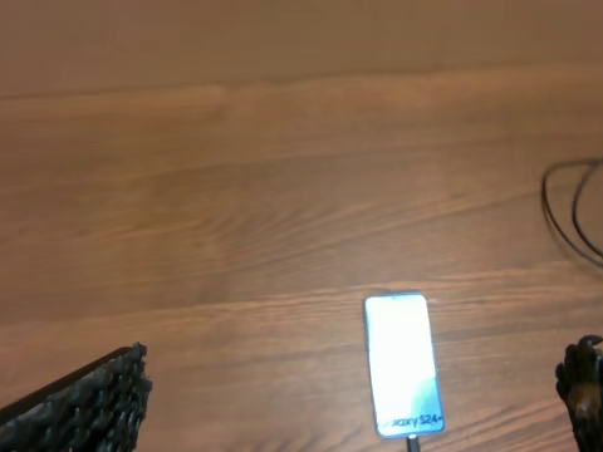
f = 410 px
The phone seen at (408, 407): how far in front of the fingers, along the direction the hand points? That'd be 252mm.
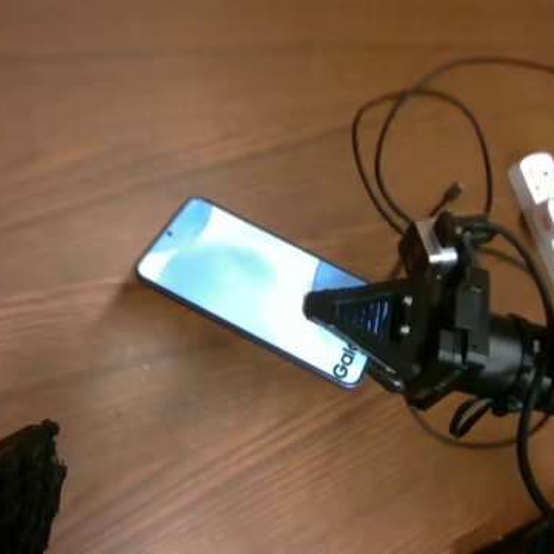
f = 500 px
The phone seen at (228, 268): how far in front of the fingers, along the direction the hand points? That'd be 224mm.
